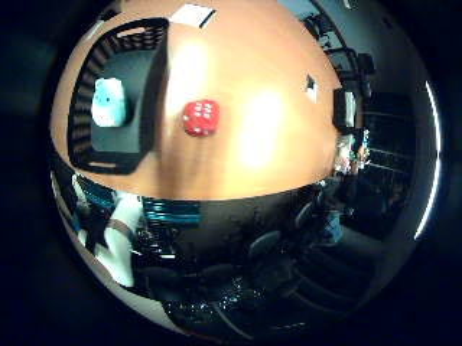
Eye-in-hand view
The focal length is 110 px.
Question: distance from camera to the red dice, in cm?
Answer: ~27.2 centimetres.

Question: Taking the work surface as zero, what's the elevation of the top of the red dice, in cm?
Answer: ~5.5 centimetres.

